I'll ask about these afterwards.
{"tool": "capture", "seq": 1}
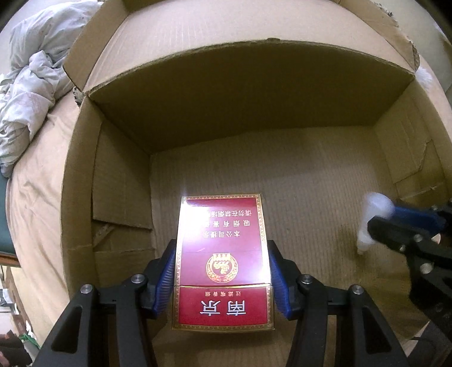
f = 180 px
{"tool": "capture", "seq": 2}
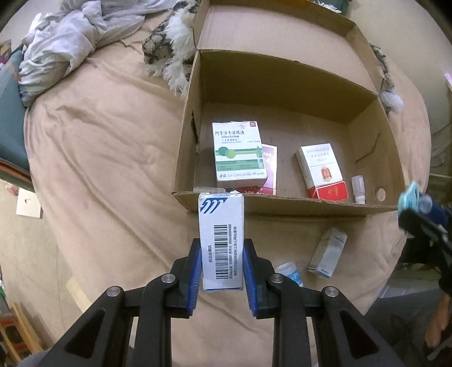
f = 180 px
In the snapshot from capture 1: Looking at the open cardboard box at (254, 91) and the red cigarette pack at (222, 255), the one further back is the open cardboard box.
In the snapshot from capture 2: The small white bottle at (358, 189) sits 23.0 cm from the camera.
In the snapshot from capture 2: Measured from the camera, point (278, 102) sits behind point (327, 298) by 20.2 cm.
